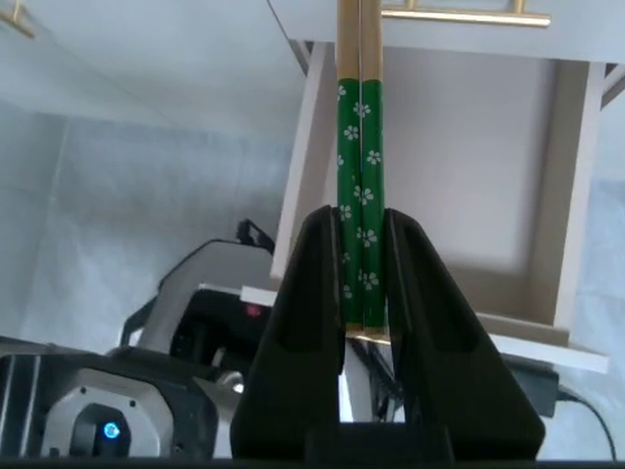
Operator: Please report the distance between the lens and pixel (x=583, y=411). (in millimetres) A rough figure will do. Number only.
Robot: 908
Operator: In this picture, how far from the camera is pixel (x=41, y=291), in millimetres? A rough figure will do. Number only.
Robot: 1260
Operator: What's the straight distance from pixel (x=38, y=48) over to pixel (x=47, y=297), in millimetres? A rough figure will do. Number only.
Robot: 847
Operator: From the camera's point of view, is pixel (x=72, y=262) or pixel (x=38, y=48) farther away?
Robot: pixel (x=72, y=262)
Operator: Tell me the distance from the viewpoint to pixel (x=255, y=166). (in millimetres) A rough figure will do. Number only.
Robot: 1119
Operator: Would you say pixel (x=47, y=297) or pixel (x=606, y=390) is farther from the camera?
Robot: pixel (x=47, y=297)
